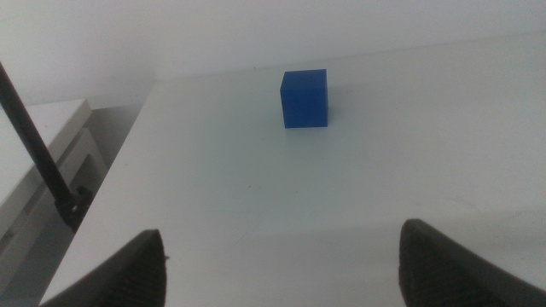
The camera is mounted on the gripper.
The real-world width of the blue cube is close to 4.9 cm.
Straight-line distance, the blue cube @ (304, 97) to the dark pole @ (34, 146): 29.0 cm.
